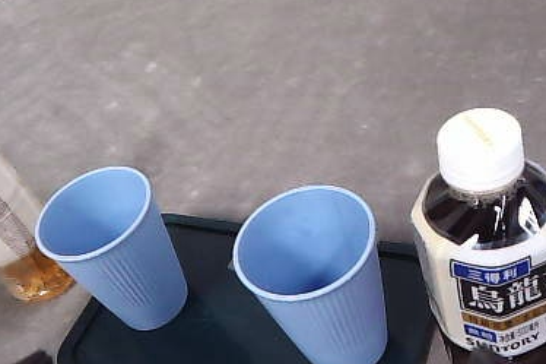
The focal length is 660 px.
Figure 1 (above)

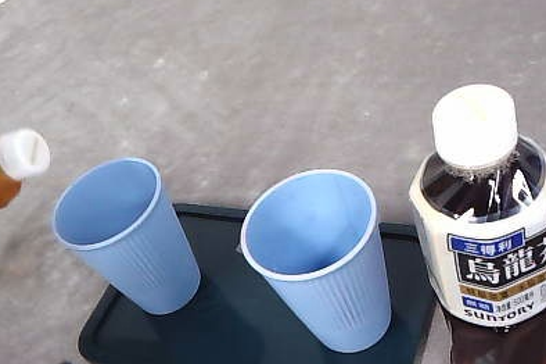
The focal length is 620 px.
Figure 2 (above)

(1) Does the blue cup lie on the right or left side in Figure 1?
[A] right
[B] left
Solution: [B] left
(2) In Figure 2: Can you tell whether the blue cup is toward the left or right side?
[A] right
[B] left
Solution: [B] left
